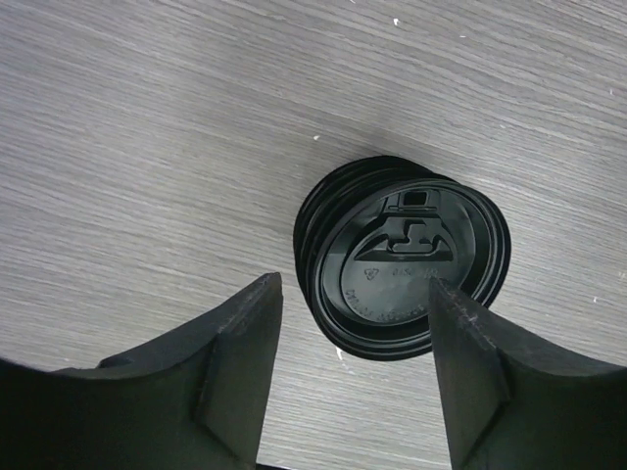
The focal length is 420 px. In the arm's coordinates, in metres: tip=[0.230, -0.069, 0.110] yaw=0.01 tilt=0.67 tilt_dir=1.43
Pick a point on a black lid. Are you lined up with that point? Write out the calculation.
Black lid: pixel (396, 227)
Where the gripper would land if lowered straight down: (345, 261)
Gap right in the image ~ 0.022 m
Gap up in the image ~ 0.014 m
Image right, in the arm's axes = (cos(yaw), sin(yaw)) = (cos(0.01), sin(0.01)) = (1.000, 0.010)
Image up, in the arm's axes = (-sin(yaw), cos(yaw)) = (-0.010, 1.000)
Move = gap right * image right + gap up * image up = 0.022 * (1.000, 0.010) + 0.014 * (-0.010, 1.000) = (0.022, 0.014) m
Target = tip + move = (0.230, -0.069) + (0.022, 0.014) = (0.252, -0.055) m
Length of the move = sqrt(0.022**2 + 0.014**2) = 0.026 m
Lined up (within 0.02 m)? 0.026 >= 0.02, so no
